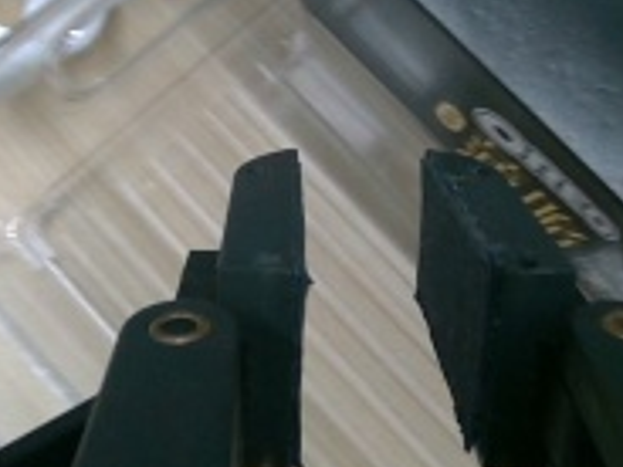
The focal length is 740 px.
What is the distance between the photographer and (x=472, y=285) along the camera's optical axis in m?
0.082

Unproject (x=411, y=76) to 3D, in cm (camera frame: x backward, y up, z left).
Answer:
(-19.0, 4.1, -2.6)

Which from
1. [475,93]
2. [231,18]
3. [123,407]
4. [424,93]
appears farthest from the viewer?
[231,18]

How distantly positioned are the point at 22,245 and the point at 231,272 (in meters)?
0.140

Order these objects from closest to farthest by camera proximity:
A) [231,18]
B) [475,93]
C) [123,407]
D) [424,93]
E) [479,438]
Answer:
[123,407]
[479,438]
[475,93]
[424,93]
[231,18]

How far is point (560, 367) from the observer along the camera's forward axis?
0.077m

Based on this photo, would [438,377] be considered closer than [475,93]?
No

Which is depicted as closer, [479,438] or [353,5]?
[479,438]

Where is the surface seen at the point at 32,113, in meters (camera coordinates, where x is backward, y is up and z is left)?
(-0.204, 0.034, 0.079)

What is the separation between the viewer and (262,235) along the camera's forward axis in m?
0.084

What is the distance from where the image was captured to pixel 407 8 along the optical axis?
164mm

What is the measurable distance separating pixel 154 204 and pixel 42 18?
0.062 meters

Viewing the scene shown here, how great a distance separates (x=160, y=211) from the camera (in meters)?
0.203

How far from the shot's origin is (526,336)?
78 mm

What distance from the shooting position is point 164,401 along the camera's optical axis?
0.062m

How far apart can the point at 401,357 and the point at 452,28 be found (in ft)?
0.292

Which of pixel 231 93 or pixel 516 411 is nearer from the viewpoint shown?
pixel 516 411

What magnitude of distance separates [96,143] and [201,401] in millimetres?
156

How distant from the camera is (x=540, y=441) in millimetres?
82

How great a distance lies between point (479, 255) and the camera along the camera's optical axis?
80 millimetres

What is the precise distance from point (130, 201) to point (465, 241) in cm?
13.6

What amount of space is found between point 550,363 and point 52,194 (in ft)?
0.517

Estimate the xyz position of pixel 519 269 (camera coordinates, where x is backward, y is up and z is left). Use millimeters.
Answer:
(-76, -3, -21)
